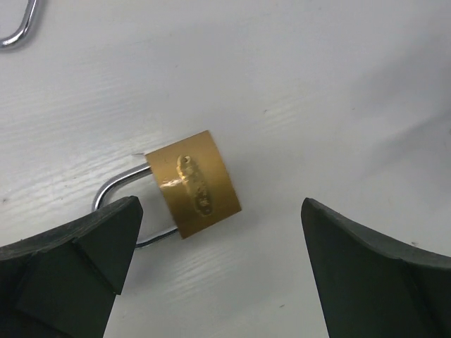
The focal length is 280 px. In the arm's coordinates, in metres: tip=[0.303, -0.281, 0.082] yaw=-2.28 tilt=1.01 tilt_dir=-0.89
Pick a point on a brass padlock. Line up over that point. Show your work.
Brass padlock: pixel (188, 169)
Going straight down, the gripper lands at: (203, 200)
Gap right in the picture ≈ -0.011 m
Gap up in the picture ≈ 0.022 m
Picture right, in the arm's axes = (cos(yaw), sin(yaw)) = (cos(-2.28), sin(-2.28)) = (-0.651, -0.759)
Picture up, in the arm's axes = (-sin(yaw), cos(yaw)) = (0.759, -0.651)
Move = gap right · picture right + gap up · picture up = -0.011 · (-0.651, -0.759) + 0.022 · (0.759, -0.651) = (0.024, -0.006) m
Goal = tip + move = (0.303, -0.281) + (0.024, -0.006) = (0.327, -0.287) m
Distance to move = √(0.024² + (-0.006)²) = 0.025 m
Lined up already (within 0.02 m)? 0.025 ≥ 0.02, so no
